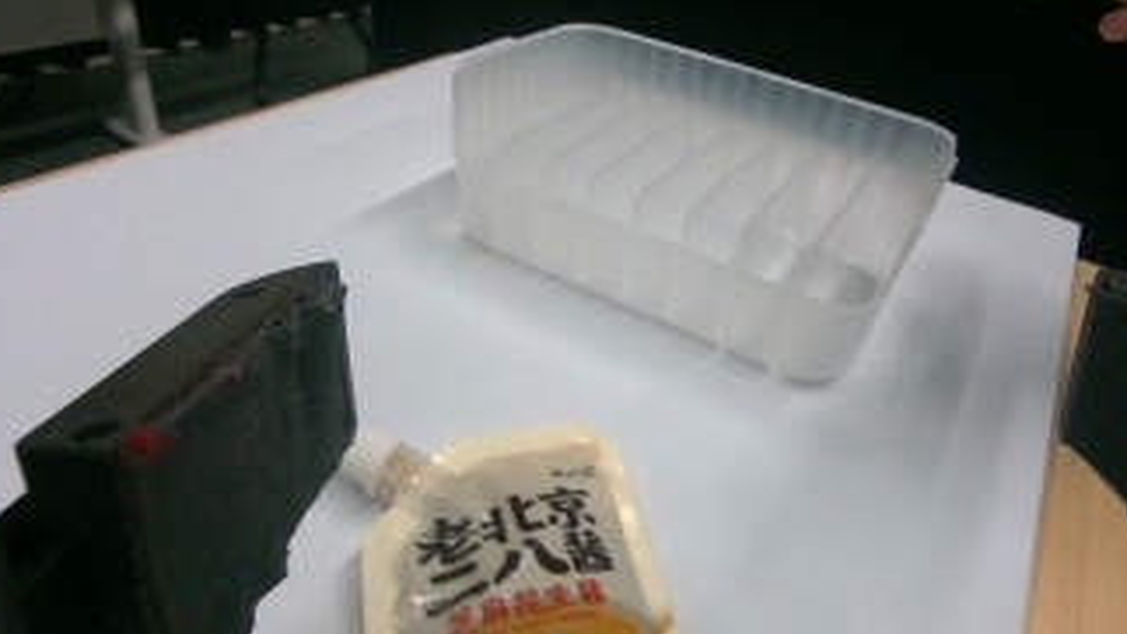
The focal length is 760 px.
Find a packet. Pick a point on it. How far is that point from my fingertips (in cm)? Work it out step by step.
Where the fingertips would meet: pixel (702, 320), depth ≈ 11.4 cm
Packet: pixel (516, 597), depth ≈ 22.1 cm
Forward = object depth - fingertip depth = 22.1 - 11.4 = 10.7 cm
Right of the fingertips ≈ -4.5 cm
Down from the fingertips ≈ 8.8 cm
Distance = sqrt(forward^2 + right^2 + down^2) = sqrt(10.7^2 + (-4.5)^2 + 8.8^2) = 14.6 cm
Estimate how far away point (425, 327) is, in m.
0.35
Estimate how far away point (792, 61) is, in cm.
106.5
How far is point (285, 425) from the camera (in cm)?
7.2
